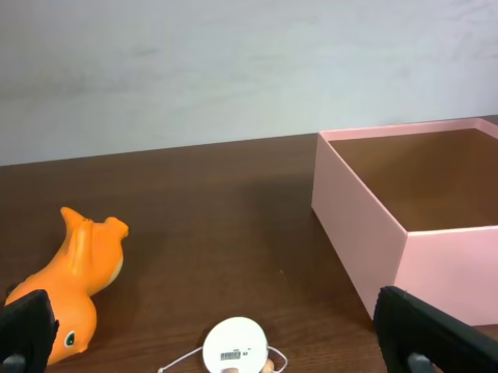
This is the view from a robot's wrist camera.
<question>Tell me the sideways offset of the orange toy relative to the end effector. [mm]</question>
<answer>left by 112 mm</answer>
<question>How far does the arm still need to advance before the fingertips are even with the orange toy in mm?</question>
<answer>148 mm</answer>
